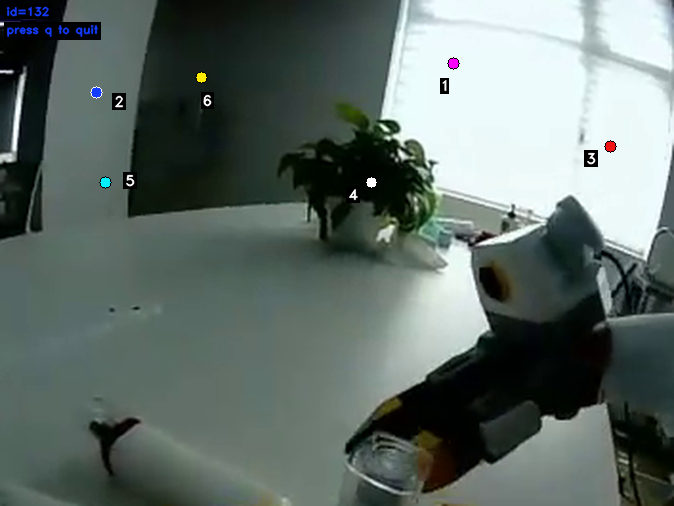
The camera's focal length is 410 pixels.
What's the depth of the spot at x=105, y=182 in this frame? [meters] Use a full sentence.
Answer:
The estimated depth of the spot at x=105, y=182 from the camera is 2.6 metres.
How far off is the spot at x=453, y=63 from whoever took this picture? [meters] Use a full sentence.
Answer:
The depth of the spot at x=453, y=63 is 2.3 metres.
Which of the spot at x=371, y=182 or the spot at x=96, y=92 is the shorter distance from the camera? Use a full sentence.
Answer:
Comparing how far the spot at x=371, y=182 and the spot at x=96, y=92 are from the camera, the nearer is the spot at x=371, y=182.
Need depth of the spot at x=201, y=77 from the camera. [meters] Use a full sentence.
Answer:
By my estimate, the spot at x=201, y=77 is 3.1 metres from the camera.
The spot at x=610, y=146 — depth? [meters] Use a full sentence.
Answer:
Relative to the camera, the spot at x=610, y=146 sits at a depth of 1.9 metres.
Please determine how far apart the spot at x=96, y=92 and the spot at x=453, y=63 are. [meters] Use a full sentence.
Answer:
The spot at x=96, y=92 and the spot at x=453, y=63 are 2.4 metres apart.
